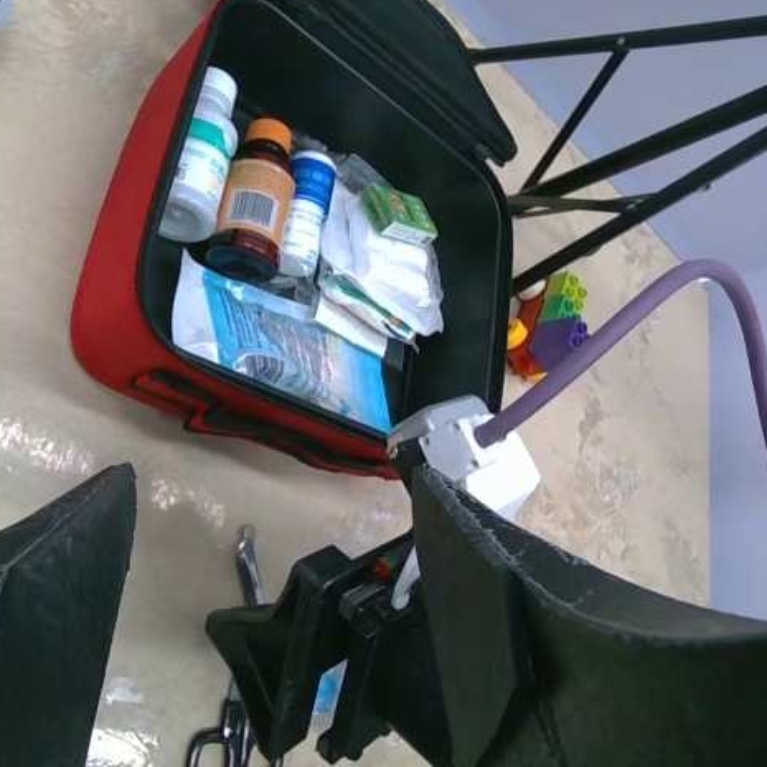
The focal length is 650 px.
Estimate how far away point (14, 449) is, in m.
0.313
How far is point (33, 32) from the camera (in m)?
0.354
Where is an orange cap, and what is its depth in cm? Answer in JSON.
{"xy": [266, 127], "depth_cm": 39.6}
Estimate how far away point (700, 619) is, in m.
0.065
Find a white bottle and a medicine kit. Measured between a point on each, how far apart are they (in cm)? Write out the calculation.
White bottle: pixel (188, 221), depth ≈ 35.6 cm
Medicine kit: pixel (350, 65), depth ≈ 39.1 cm
Offset across the image ≈ 13.9 cm
Depth offset = 39.1 − 35.6 = 3.5 cm
Total distance = √(offset across the image² + depth offset²) = √(13.9² + 3.5²) = 14.3 cm
